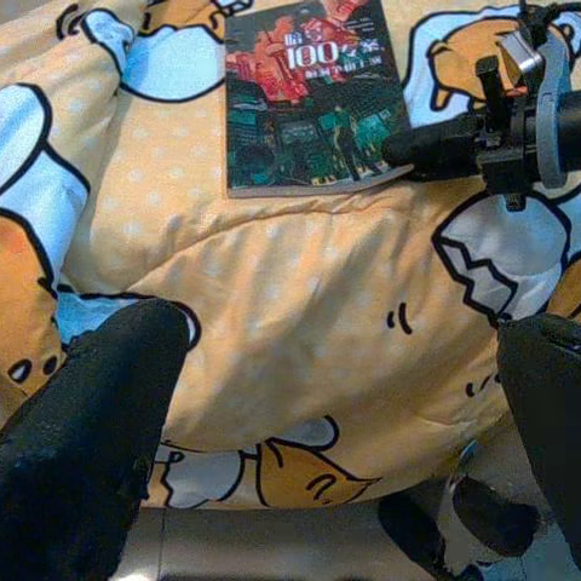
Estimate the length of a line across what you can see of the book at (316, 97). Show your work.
Physical size ≈ 14.0 cm
Endpoints: (227, 102), (402, 93)
Size in pixels = √((402 - 227)² + (102 - 93)²) = 175 px
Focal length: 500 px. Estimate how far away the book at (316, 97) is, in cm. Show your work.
Distance from the camera = focal length × physical size / size in pixels = 500 × 14.0 / 175 = 40.0 cm
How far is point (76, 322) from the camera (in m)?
0.346
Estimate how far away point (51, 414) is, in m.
0.062
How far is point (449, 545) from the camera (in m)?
0.717
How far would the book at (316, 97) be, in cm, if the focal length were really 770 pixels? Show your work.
Distance from the camera = focal length × physical size / size in pixels = 770 × 14.0 / 175 = 61.6 cm
